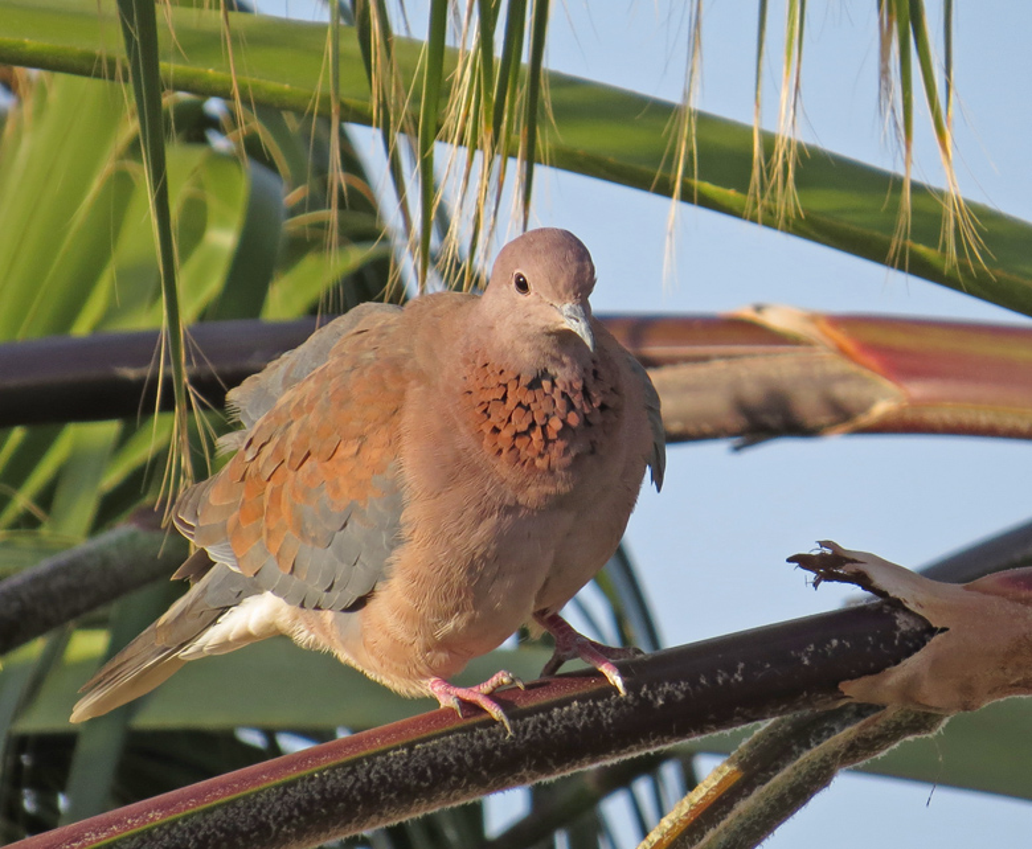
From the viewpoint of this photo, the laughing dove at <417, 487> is 0.44 m away.
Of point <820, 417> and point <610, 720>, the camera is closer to point <610, 720>.
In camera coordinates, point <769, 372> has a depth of 0.44 m.
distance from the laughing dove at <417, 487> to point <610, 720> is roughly 0.10 m
